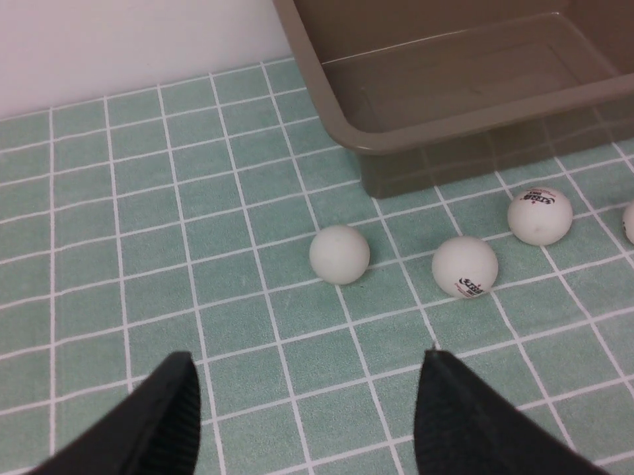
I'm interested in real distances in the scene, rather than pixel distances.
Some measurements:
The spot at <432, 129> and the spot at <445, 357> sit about 27.0 cm from each other.
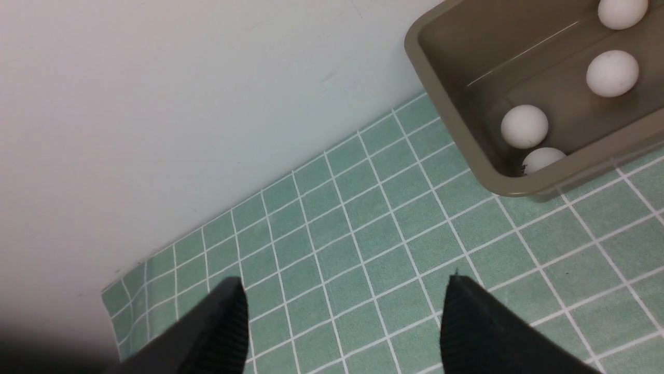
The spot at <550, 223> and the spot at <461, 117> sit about 11.9 cm from each other.
